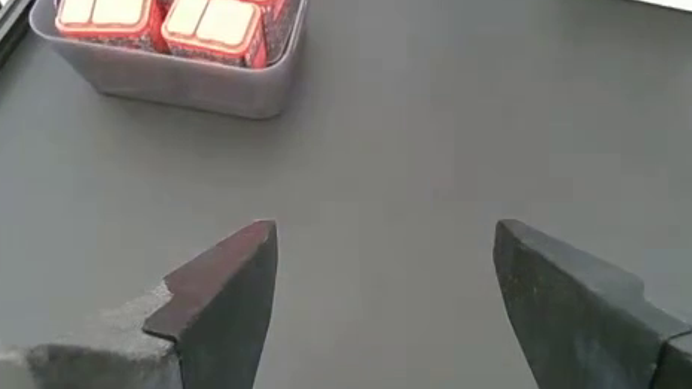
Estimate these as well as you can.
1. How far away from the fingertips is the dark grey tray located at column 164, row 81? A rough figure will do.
31 centimeters
